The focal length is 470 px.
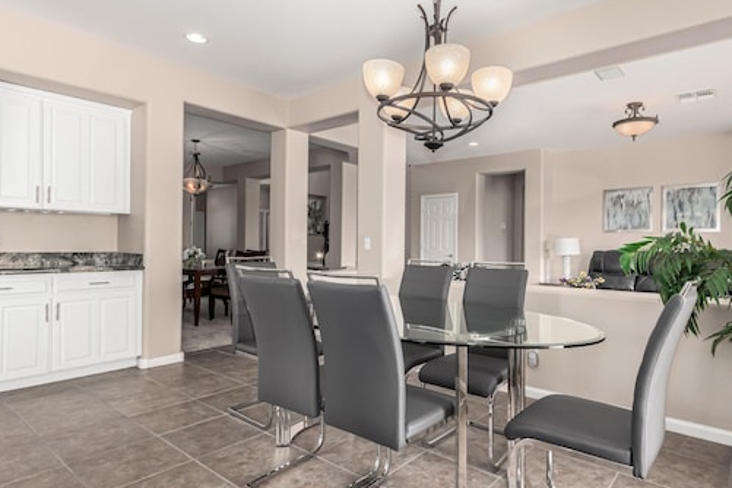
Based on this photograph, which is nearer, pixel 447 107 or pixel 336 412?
pixel 336 412

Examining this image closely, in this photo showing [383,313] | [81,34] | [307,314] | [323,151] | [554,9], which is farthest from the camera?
[323,151]

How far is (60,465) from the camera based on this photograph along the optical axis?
7.82 ft

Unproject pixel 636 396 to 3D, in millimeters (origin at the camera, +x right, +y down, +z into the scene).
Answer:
(857, 484, 1432)

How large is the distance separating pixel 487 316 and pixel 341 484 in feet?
3.39

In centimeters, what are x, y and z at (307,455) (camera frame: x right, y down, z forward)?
(-29, 109, 245)

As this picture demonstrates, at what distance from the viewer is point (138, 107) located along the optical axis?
4216mm

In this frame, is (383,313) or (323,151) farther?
(323,151)

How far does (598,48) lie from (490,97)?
1079mm

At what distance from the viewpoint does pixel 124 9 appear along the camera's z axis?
335cm

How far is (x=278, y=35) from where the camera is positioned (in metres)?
3.62

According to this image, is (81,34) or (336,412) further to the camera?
(81,34)

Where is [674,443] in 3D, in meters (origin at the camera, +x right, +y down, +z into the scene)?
(1.72, 1.11, 2.51)

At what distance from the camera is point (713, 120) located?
5.48 m

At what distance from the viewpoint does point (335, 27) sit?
3.43 meters

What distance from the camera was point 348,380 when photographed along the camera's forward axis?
5.89 ft

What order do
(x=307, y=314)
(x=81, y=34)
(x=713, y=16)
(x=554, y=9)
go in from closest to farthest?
(x=307, y=314) < (x=713, y=16) < (x=554, y=9) < (x=81, y=34)

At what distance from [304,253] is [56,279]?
231 cm

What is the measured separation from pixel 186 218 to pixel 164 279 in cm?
727

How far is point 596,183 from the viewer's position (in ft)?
23.7

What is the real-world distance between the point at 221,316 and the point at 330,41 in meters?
4.50

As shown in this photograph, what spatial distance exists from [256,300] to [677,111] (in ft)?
17.7

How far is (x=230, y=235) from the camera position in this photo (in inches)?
435
